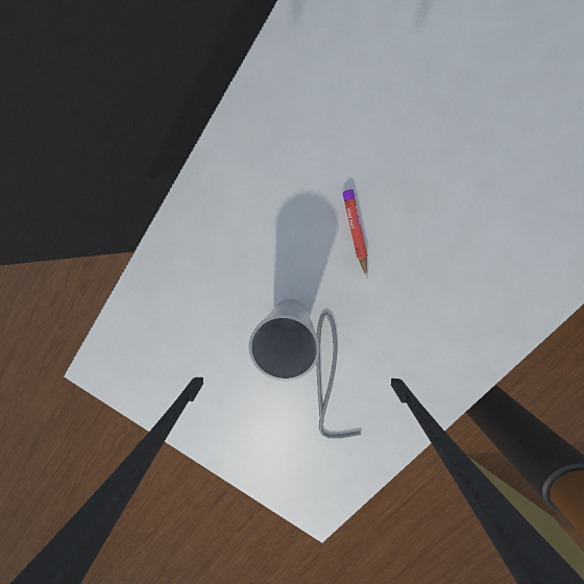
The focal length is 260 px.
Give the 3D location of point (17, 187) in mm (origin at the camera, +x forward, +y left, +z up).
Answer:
(452, 485, 185)

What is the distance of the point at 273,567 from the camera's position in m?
1.43

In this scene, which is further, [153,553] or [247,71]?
[153,553]

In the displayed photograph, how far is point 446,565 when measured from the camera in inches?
52.88

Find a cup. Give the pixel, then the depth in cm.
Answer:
[285,342], 33.3 cm

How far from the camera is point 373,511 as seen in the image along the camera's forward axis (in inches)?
50.99

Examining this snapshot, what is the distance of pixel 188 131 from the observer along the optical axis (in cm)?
75.3

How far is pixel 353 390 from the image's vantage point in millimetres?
379

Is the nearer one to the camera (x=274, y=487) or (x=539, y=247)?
(x=539, y=247)

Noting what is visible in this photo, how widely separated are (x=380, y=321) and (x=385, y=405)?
132 mm

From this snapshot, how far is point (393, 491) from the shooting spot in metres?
1.26

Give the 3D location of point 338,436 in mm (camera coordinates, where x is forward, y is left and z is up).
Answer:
(392, -71, -221)

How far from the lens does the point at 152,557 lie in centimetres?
146.8

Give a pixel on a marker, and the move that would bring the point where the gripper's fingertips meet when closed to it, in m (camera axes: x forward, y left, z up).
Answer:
[356,228], offset (0.177, -0.076, 0.126)

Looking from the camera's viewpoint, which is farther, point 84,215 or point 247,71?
point 84,215

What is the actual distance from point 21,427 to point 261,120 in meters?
1.92

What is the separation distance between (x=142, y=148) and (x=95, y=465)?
1594mm

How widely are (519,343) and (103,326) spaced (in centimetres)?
59.2

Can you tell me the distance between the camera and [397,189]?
1.033 ft
